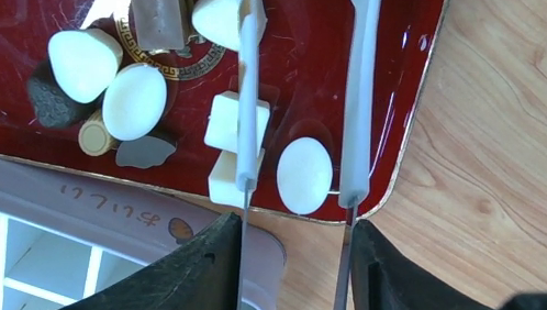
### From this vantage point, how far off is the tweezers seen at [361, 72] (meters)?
~0.152 m

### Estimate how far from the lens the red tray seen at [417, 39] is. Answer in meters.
~0.211 m

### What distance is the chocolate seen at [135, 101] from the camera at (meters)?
~0.233 m

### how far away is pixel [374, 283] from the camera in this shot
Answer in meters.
~0.088 m

